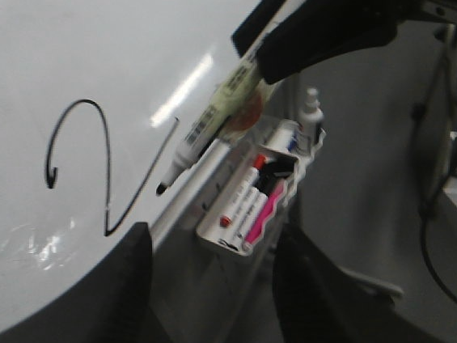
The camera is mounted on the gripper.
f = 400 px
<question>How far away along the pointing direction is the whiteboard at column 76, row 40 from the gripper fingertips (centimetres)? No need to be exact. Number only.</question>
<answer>31</answer>
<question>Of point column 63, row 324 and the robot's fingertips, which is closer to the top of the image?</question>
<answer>the robot's fingertips</answer>
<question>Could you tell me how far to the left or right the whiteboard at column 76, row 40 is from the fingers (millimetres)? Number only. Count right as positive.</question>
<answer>-131</answer>
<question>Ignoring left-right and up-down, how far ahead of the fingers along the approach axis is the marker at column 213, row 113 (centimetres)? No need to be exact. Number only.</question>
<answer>9</answer>
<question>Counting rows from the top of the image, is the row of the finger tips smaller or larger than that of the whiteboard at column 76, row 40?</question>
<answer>larger</answer>
